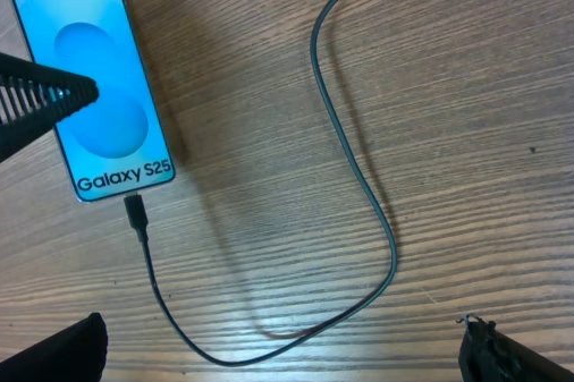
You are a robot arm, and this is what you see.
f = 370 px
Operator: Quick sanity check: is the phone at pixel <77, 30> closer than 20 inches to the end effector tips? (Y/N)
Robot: Y
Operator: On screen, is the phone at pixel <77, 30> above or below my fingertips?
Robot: above
